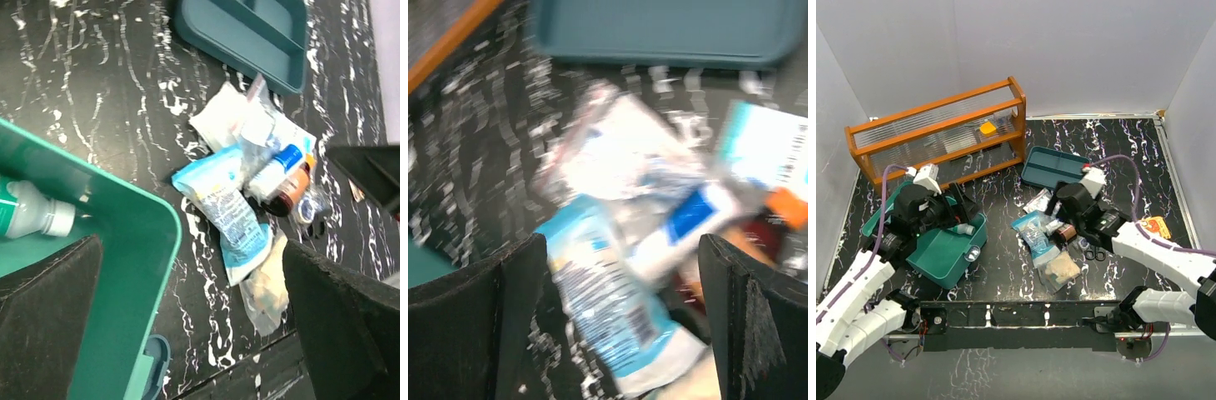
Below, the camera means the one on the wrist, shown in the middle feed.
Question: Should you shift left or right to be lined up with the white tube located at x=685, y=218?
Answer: Right.

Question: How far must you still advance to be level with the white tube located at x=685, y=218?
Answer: 4.4 centimetres.

